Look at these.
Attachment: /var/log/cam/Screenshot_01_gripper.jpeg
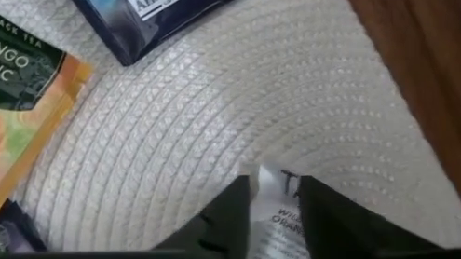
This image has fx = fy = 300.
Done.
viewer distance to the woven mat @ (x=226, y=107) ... 11.8 cm
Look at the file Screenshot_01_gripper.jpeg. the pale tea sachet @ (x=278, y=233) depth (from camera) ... 11.2 cm
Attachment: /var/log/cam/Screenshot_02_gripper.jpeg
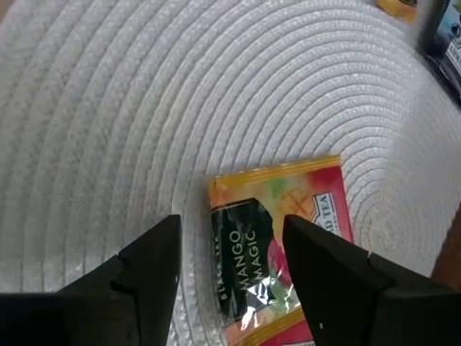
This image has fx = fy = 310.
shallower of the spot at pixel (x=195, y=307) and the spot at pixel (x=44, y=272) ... the spot at pixel (x=44, y=272)
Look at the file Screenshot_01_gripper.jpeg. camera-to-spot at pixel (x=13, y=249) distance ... 10.7 cm
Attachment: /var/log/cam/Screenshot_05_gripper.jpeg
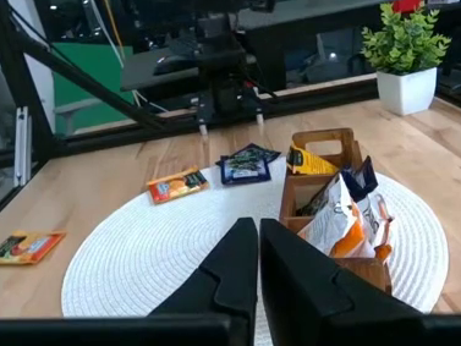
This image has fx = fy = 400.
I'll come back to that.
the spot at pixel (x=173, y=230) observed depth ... 44.7 cm
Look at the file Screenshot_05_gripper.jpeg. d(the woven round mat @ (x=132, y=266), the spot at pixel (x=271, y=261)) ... 33.6 cm
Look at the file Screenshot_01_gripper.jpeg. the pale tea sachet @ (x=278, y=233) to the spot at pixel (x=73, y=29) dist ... 10.8 cm
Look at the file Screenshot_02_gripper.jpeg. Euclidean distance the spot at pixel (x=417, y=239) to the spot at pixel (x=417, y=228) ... 0.6 cm
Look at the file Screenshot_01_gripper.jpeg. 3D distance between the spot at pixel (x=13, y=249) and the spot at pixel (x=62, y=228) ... 1.6 cm
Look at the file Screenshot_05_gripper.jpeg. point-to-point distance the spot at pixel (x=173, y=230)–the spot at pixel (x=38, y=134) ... 43.4 cm
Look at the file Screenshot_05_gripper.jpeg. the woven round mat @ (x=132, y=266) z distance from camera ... 39.9 cm
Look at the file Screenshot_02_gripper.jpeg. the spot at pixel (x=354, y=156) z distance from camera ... 15.9 cm
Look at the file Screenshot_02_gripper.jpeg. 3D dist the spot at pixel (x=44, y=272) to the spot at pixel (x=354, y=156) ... 14.1 cm
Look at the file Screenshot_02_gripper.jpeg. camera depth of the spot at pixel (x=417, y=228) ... 18.3 cm
